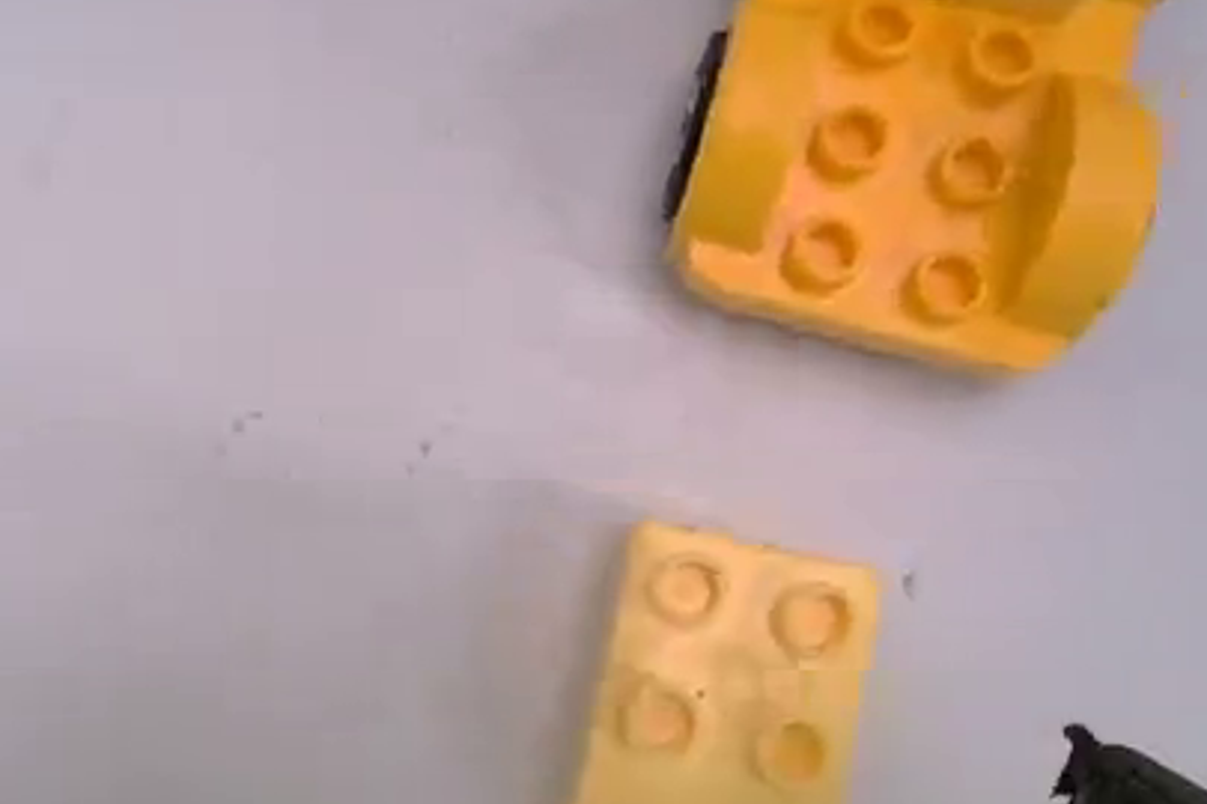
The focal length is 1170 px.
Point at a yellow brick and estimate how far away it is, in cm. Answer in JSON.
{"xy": [728, 713], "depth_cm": 14.4}
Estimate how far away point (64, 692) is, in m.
0.168
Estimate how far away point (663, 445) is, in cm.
17.0
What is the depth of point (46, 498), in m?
0.172
